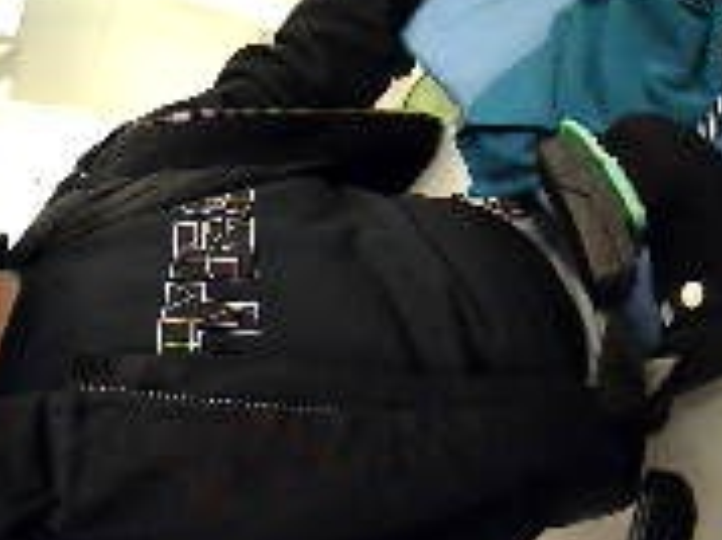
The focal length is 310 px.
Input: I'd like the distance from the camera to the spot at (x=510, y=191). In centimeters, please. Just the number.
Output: 22.0
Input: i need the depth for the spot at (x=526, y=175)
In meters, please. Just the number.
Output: 0.202
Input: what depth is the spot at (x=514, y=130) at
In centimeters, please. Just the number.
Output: 18.5
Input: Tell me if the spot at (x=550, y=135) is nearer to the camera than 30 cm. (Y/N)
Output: Y.
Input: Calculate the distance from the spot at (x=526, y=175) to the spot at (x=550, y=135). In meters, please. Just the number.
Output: 0.043
